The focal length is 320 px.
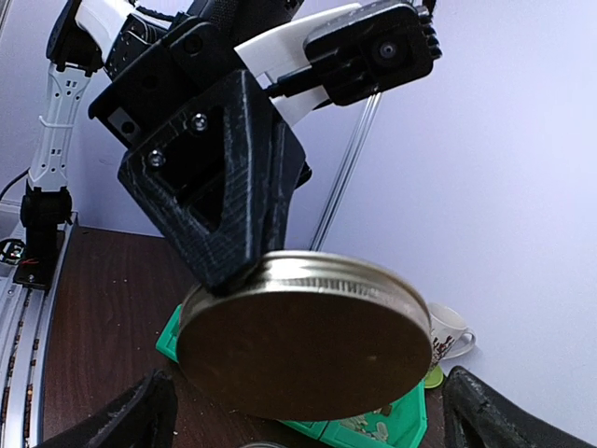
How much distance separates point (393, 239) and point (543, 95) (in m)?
0.517

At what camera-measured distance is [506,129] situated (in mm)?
579

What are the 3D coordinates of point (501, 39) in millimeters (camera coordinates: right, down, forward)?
(493, -453, 589)

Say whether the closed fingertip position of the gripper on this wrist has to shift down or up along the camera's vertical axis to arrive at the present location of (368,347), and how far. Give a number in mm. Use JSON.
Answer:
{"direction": "up", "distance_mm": 20}

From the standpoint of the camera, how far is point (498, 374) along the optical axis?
504 millimetres

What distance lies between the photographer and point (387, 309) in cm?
7.6

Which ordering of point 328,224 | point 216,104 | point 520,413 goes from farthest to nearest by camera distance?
point 328,224 > point 216,104 > point 520,413

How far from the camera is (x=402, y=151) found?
32.29 inches

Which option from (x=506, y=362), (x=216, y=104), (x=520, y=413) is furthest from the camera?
(x=506, y=362)

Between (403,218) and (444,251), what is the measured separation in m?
0.151

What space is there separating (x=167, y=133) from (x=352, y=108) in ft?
2.899

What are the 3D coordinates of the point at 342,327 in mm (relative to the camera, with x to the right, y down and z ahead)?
(10, 27, 79)

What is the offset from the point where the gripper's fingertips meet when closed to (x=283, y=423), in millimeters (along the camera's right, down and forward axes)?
(-28, 212, 268)

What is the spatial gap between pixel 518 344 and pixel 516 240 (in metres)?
0.210

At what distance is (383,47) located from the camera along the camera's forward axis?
0.366 feet

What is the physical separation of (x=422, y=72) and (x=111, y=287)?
55.5cm

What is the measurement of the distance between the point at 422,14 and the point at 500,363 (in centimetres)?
65.2

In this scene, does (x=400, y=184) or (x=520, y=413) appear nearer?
(x=520, y=413)

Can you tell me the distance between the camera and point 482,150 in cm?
62.7

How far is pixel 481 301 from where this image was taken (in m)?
0.576

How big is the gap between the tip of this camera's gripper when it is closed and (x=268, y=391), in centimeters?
1.4

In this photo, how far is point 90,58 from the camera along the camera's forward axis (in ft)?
1.110

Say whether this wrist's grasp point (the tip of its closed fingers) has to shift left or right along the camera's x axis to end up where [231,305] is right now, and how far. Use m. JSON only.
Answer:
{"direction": "left", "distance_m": 0.020}

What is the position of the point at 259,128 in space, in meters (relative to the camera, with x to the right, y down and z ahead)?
(-0.014, -0.031, 0.101)

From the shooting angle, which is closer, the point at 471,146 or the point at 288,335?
the point at 288,335

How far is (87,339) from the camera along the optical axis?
350mm

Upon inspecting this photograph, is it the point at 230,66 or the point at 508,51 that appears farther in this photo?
the point at 508,51
